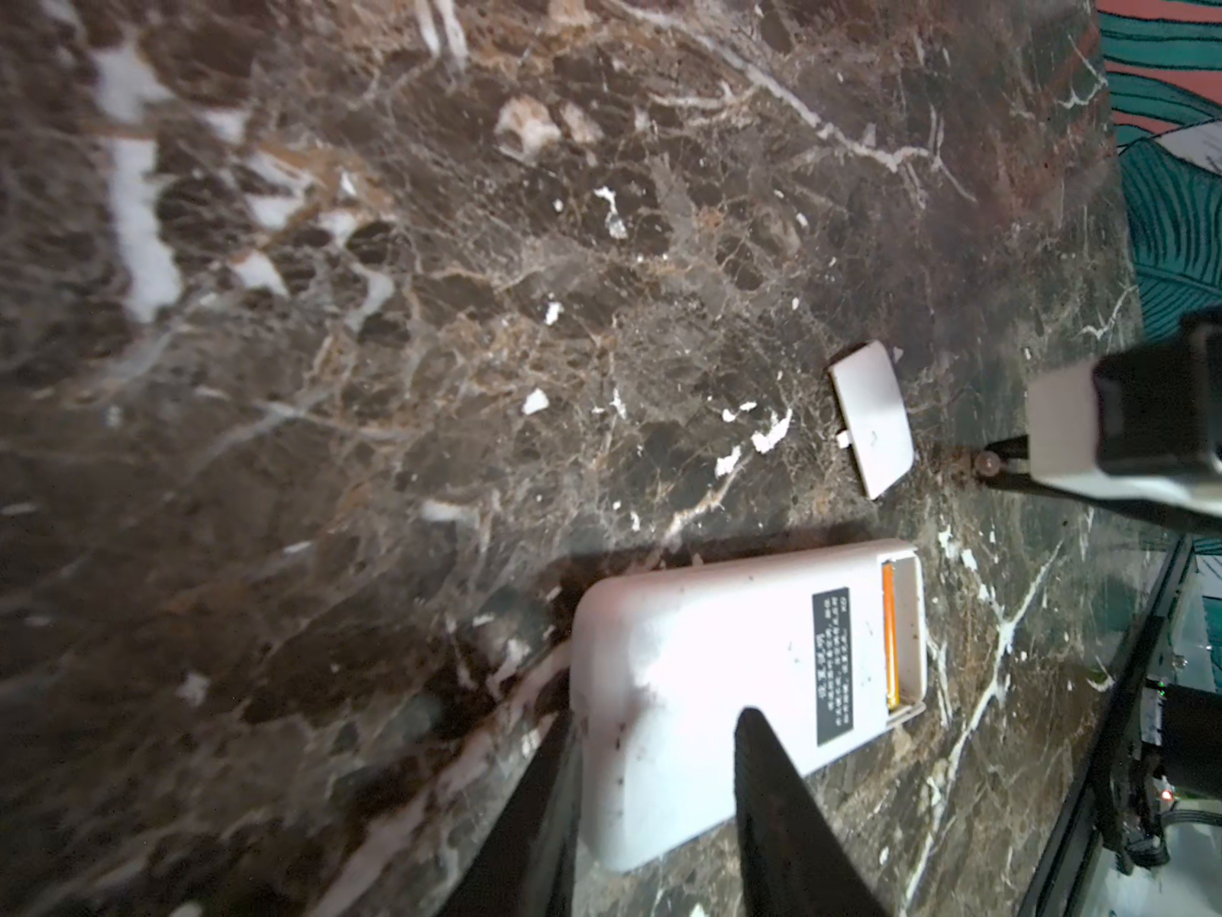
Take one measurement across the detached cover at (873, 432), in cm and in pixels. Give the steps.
Physical size: about 5.0 cm
Edge pixels: (851, 349), (888, 488)
Size in pixels = sqrt((888 - 851)^2 + (488 - 349)^2) = 144 px
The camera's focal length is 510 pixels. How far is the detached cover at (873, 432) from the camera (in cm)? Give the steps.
Depth = focal length * physical size / size in pixels = 510 * 5.0 / 144 = 17.7 cm
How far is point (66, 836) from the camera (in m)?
0.070
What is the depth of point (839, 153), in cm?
19.5
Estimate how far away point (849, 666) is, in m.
0.147
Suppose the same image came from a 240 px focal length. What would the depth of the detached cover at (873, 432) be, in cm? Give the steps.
Depth = focal length * physical size / size in pixels = 240 * 5.0 / 144 = 8.3 cm
